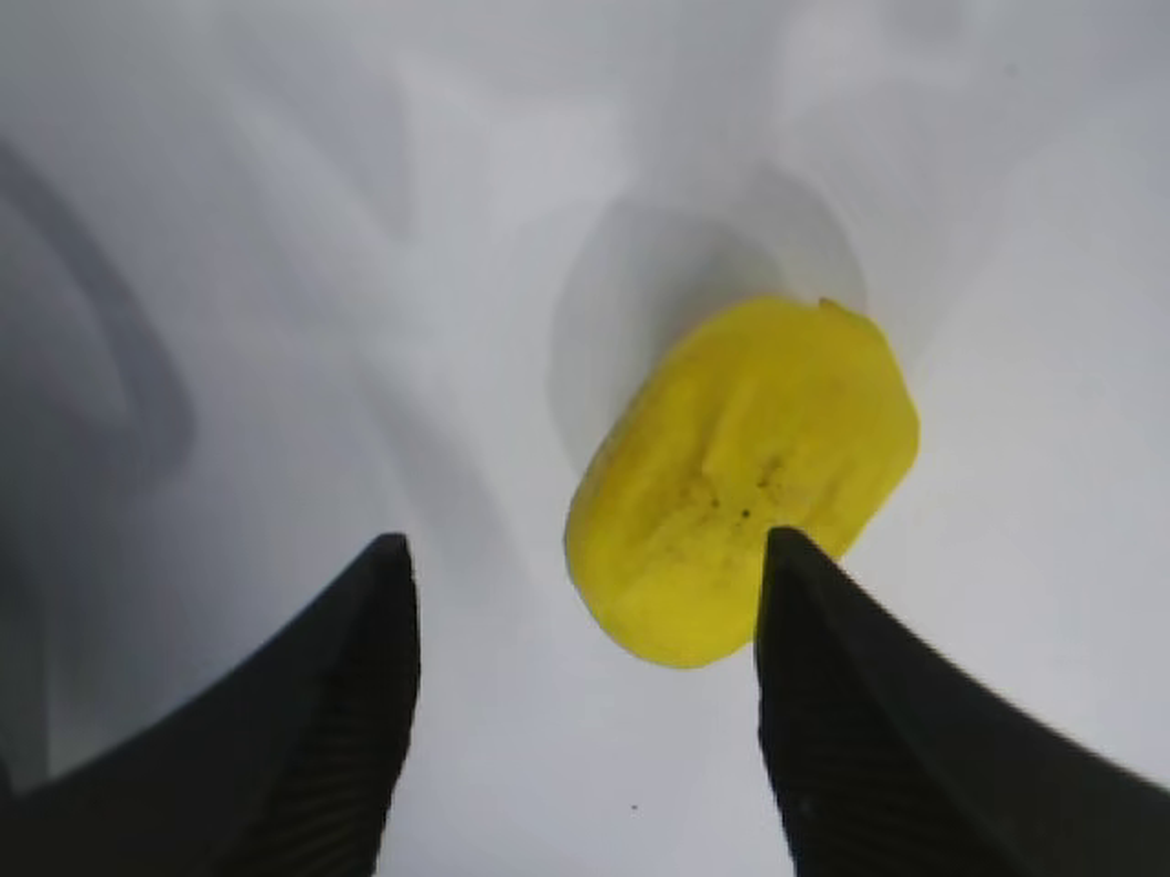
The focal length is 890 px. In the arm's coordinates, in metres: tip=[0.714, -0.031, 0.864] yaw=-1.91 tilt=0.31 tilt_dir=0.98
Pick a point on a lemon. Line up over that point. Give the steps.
Lemon: pixel (774, 419)
Going straight down, the gripper lands at: (630, 498)
Gap right in the image ≈ 0.022 m
Gap up in the image ≈ 0.015 m
Image right, in the arm's axes = (cos(yaw), sin(yaw)) = (cos(-1.91), sin(-1.91)) = (-0.333, -0.943)
Image up, in the arm's axes = (-sin(yaw), cos(yaw)) = (0.943, -0.333)
Move = gap right × image right + gap up × image up = 0.022 × (-0.333, -0.943) + 0.015 × (0.943, -0.333) = (0.007, -0.026) m
New position = tip + move = (0.714, -0.031) + (0.007, -0.026) = (0.721, -0.057) m
Length of the move = √(0.007² + (-0.026)²) = 0.027 m
Lined up already (within 0.02 m)? 0.027 ≥ 0.02, so no
